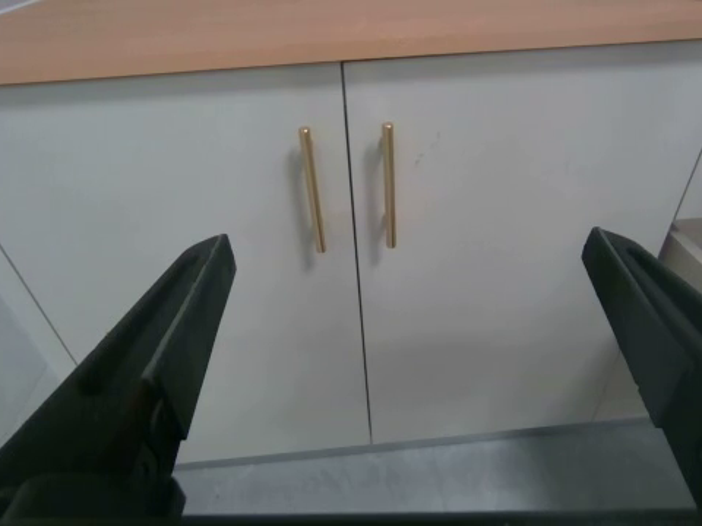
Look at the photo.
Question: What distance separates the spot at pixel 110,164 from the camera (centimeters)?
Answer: 47.9 cm

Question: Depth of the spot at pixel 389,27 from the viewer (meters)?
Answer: 0.420 m

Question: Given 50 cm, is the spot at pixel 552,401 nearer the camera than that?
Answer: no

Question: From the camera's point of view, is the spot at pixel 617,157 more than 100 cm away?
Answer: no

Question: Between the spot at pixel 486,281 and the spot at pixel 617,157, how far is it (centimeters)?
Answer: 20.8 cm

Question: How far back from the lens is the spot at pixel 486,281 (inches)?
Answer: 23.9 in

